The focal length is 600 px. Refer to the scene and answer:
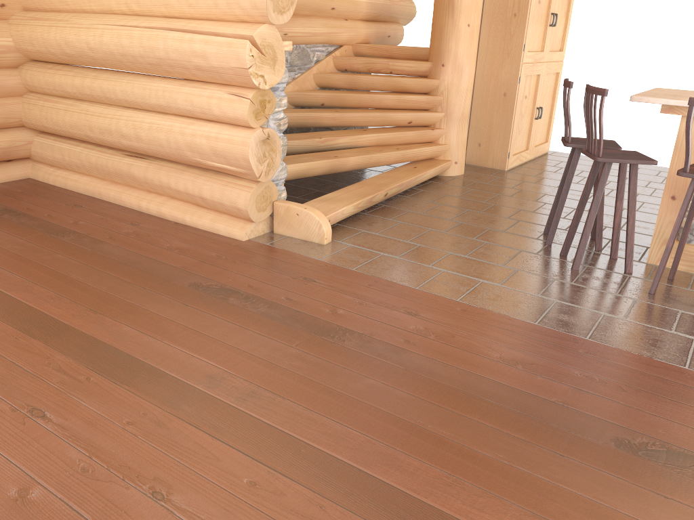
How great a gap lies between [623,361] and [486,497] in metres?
1.44

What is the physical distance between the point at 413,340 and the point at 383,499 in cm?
126

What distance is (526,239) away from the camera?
5.16 meters

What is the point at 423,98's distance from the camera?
698 centimetres

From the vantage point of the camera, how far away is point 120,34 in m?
4.89

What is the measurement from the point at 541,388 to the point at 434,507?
1.05 metres

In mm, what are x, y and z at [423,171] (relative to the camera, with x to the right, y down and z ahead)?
(841, -967, 6571)

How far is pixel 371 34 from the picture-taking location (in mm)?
7595

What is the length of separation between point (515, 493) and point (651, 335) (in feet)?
5.89

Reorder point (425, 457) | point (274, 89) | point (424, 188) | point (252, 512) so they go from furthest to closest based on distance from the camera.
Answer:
point (424, 188), point (274, 89), point (425, 457), point (252, 512)

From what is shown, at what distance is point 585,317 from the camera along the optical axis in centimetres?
376

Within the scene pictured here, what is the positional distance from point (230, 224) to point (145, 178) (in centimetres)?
106

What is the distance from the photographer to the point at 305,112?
21.0 ft

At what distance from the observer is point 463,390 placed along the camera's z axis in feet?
9.61

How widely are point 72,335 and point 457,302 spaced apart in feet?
7.51

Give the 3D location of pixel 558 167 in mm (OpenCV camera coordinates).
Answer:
(2842, -1245, 8090)

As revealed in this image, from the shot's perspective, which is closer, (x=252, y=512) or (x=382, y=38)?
(x=252, y=512)

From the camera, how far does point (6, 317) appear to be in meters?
3.42

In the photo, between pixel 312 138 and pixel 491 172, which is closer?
pixel 312 138

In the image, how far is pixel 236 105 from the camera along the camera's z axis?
14.7 feet

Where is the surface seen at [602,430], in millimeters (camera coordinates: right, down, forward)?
(1137, 760, 2679)

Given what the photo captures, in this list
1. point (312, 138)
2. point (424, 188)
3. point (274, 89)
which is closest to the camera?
point (274, 89)

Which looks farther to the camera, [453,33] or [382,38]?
[382,38]
